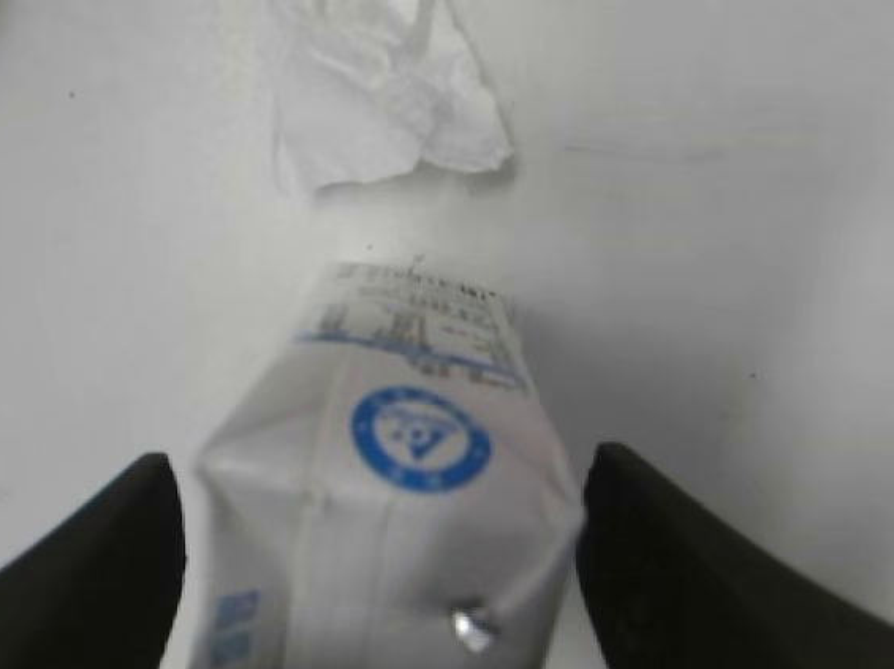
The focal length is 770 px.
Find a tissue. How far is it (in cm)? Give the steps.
Position in the image: (382, 94)
Edges: (276, 96), (483, 84)
Apparent size = sqrt((483 - 276)**2 + (96 - 84)**2) = 207 px
Real size ~ 3.8 cm
Distance from the camera = focal length * real size / apparent size = 770 * 3.8 / 207 = 14.1 cm
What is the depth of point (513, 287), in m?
0.167
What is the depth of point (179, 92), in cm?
16.2
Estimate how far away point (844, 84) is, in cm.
15.4
